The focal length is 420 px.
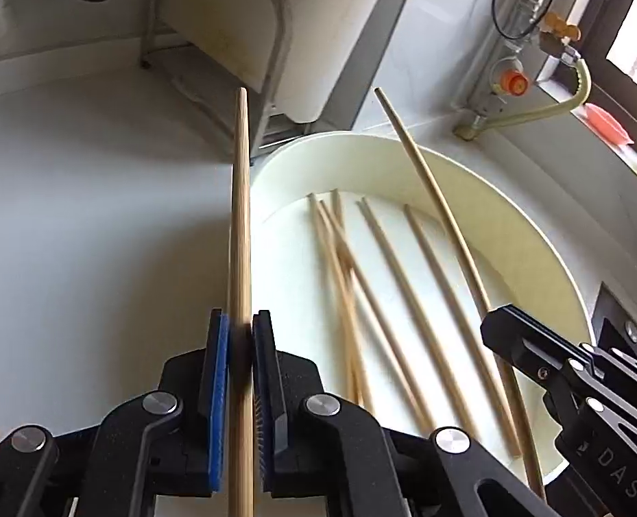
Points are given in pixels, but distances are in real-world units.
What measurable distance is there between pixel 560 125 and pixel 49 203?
24.98 inches

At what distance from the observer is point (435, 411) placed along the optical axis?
0.258 meters

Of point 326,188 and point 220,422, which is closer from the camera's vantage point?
point 220,422

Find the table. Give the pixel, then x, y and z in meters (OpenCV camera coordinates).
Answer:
(20, 225), at (-0.216, -0.020, 0.251)

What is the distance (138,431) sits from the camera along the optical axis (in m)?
0.067

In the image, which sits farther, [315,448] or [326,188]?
[326,188]

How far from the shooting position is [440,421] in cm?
25.4

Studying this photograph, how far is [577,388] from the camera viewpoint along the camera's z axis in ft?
0.402

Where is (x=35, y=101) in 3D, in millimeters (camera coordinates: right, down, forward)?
(-286, -159, 338)

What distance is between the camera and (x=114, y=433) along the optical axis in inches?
2.54

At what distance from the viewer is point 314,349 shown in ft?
0.837

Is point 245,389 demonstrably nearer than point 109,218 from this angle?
Yes

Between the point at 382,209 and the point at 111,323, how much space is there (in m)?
0.242

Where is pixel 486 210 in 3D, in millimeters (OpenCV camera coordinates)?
(157, -40, 367)

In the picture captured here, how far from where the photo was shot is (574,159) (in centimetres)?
52.6

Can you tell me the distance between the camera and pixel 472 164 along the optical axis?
1.835ft

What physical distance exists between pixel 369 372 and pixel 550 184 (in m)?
0.471

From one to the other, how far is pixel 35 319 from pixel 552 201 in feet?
2.116
